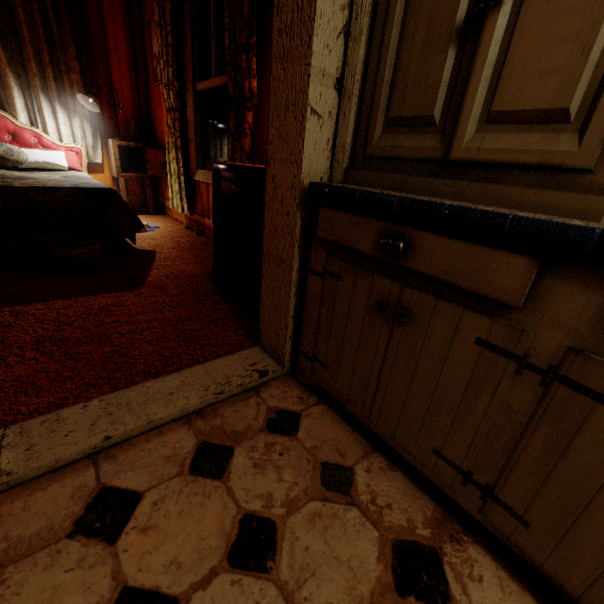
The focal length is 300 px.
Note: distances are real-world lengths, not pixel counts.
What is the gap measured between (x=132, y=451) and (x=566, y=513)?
1.11 metres

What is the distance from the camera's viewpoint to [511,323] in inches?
24.9

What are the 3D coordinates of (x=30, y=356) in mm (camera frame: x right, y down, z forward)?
(-1169, 234, 1301)

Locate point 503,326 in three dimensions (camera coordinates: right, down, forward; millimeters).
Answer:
(427, 51, 641)

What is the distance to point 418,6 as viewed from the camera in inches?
30.8

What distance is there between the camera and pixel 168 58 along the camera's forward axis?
2.89 meters

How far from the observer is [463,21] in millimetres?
727

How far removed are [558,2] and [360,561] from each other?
1.27 m

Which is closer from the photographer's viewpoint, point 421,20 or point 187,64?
point 421,20

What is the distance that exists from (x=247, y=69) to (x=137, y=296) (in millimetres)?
1649

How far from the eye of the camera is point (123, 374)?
4.12 ft

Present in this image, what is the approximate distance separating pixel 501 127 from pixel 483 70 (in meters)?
0.14

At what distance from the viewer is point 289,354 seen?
1320 millimetres

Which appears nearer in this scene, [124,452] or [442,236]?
[442,236]

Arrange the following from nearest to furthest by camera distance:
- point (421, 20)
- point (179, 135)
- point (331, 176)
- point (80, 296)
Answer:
point (421, 20) < point (331, 176) < point (80, 296) < point (179, 135)

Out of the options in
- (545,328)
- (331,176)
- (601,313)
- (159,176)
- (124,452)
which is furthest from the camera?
(159,176)

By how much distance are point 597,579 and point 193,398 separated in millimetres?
1130

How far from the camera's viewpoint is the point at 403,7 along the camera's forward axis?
83cm

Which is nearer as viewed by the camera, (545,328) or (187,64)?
(545,328)

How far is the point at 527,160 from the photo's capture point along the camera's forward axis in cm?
67

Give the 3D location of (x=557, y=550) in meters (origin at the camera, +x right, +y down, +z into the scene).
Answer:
(0.53, 0.52, 0.63)

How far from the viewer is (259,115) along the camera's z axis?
2240 mm

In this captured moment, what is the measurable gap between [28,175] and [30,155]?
22.9 inches
